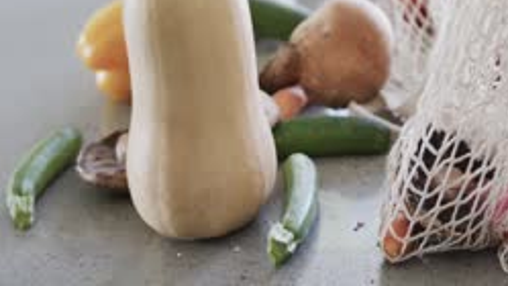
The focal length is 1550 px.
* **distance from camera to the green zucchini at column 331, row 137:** 4.9 feet
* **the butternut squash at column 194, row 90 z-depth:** 4.3 feet
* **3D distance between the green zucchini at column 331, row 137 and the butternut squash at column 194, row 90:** 0.7 feet
